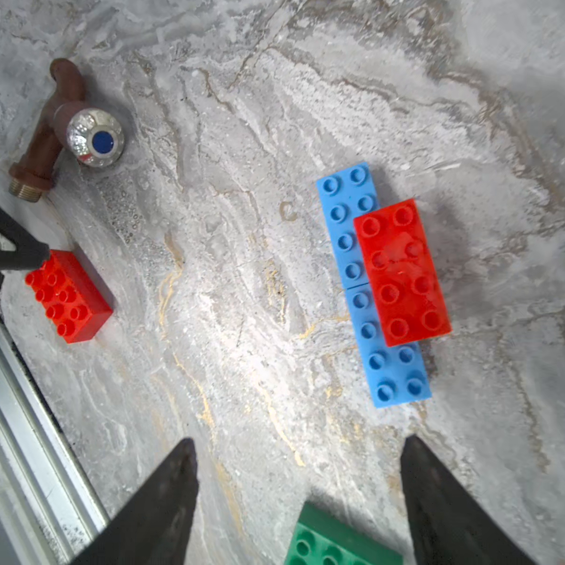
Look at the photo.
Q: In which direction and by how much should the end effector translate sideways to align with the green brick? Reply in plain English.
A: Approximately 1.3 centimetres to the right.
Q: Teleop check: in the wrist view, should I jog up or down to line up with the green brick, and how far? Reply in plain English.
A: Just 11.9 centimetres down.
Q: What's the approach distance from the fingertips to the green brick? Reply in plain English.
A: Around 3.6 centimetres forward.
